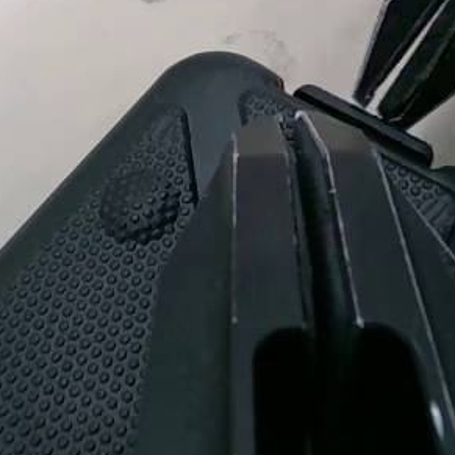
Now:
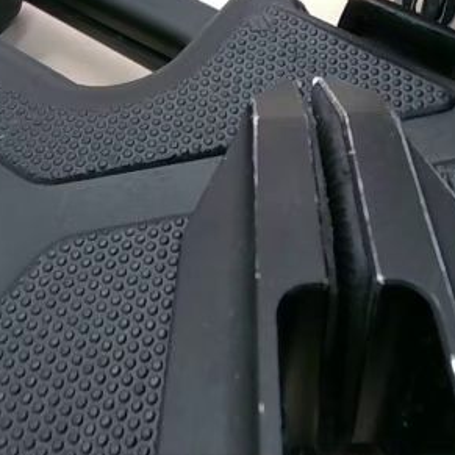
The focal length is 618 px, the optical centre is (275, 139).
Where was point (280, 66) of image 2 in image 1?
moved
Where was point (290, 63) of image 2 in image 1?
moved
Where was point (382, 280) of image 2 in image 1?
on the gripper
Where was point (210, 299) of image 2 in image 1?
on the gripper
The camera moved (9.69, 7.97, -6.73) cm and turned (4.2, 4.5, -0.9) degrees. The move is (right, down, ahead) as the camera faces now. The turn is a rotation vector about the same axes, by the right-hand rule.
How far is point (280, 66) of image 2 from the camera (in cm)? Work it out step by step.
Match in image 1: it moved, so can't triangulate
Depth: about 11.9 cm
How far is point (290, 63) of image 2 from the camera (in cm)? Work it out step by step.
Match in image 1: it moved, so can't triangulate
Depth: about 11.9 cm
